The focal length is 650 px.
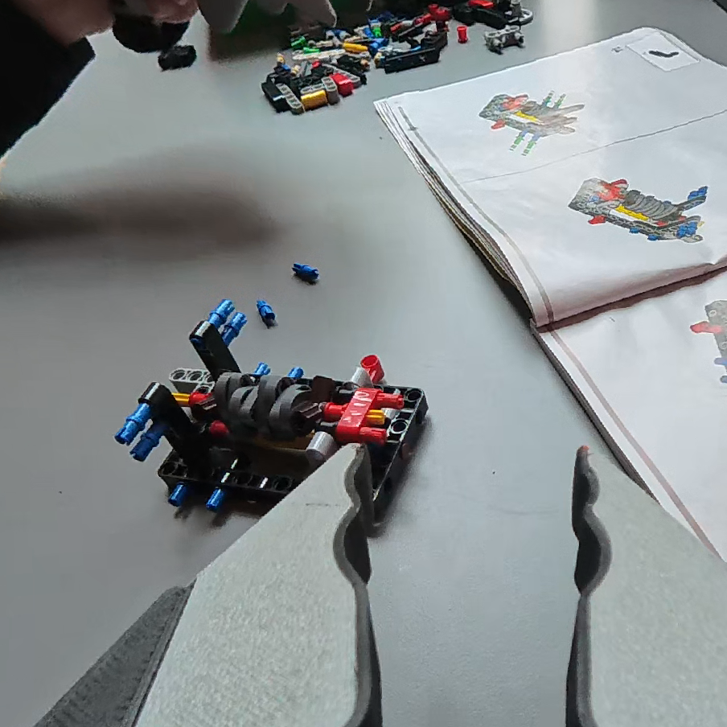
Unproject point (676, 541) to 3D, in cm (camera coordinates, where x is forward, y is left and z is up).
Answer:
(9.3, -5.0, -2.8)

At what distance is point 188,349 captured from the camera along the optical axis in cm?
31.7

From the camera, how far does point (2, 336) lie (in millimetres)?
361

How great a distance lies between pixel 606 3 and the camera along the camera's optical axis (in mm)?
529

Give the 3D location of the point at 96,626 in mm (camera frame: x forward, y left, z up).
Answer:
(212, 85, -87)

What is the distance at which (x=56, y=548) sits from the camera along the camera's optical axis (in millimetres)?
243

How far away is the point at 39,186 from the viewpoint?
19.28 inches

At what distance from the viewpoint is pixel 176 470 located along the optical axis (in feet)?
0.81

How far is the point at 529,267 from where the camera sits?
276 mm

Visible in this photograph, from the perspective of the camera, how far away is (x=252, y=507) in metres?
0.23

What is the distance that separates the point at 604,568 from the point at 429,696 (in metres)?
0.10

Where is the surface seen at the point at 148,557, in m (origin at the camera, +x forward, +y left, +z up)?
(0.229, 0.072, -0.070)

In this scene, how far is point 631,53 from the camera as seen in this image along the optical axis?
0.45 metres
